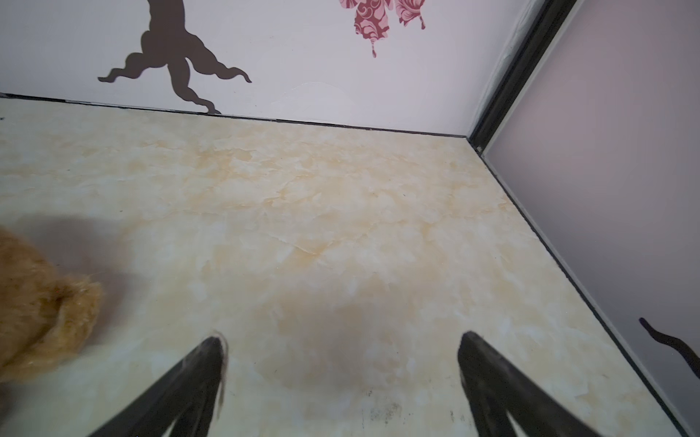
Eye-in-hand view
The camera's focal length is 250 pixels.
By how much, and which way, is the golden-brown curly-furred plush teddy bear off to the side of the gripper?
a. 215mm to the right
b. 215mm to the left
b
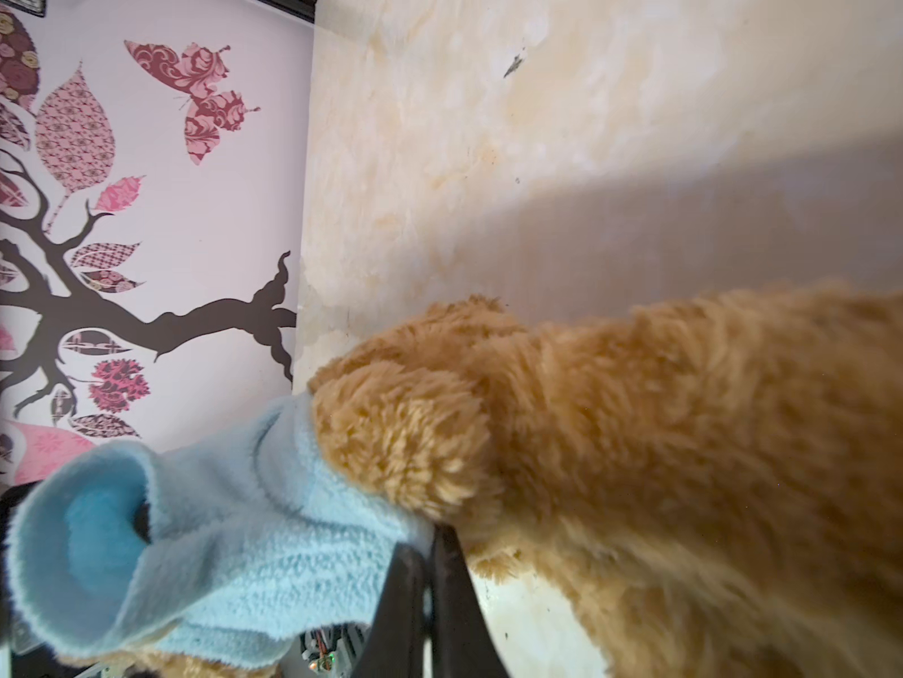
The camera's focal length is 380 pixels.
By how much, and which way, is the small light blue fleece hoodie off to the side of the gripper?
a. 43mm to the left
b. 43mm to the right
a
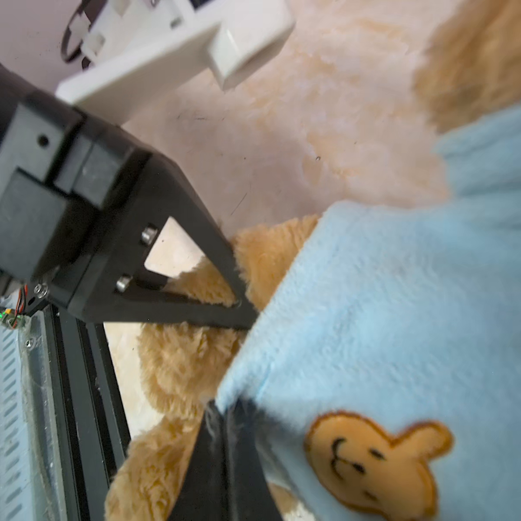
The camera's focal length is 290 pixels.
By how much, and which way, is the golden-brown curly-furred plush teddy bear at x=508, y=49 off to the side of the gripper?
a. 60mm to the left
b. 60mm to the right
b
